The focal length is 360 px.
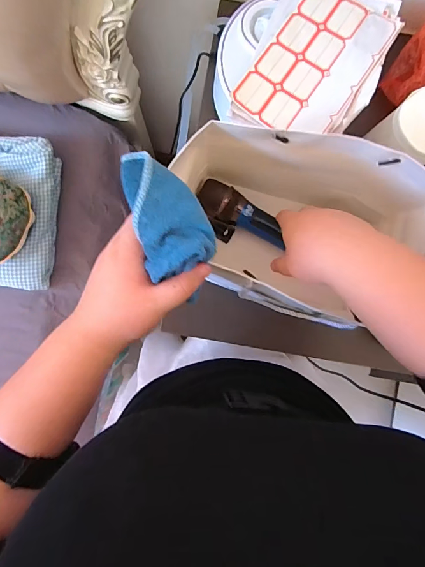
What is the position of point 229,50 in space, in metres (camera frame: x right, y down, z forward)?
(0.021, -0.294, 0.432)

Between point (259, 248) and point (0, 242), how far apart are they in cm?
44.1

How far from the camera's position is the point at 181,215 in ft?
0.843

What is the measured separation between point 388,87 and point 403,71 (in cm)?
2.6

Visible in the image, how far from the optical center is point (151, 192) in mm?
260

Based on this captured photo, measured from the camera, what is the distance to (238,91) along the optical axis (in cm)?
40.8

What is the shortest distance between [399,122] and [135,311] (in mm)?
378

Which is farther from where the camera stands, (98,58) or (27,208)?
(27,208)

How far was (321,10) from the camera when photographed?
420 millimetres

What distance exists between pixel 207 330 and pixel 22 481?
0.306 m

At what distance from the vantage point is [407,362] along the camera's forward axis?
0.854ft

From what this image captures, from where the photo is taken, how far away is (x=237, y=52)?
0.430 meters

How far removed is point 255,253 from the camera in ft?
1.709

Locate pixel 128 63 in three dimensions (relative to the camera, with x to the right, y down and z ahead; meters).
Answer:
(-0.145, -0.379, 0.588)

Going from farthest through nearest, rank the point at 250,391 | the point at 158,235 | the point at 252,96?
the point at 252,96 → the point at 250,391 → the point at 158,235

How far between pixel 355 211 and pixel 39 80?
0.541m

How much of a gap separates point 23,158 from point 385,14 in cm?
61.7

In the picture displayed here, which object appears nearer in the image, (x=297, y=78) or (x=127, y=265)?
(x=127, y=265)

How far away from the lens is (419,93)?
40.9 cm

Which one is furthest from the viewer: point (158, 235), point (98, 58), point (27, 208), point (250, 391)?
point (27, 208)

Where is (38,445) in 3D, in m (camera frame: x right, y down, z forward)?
(-0.129, 0.119, 0.266)

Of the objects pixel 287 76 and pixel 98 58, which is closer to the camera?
pixel 287 76

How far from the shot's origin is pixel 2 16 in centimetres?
40.8
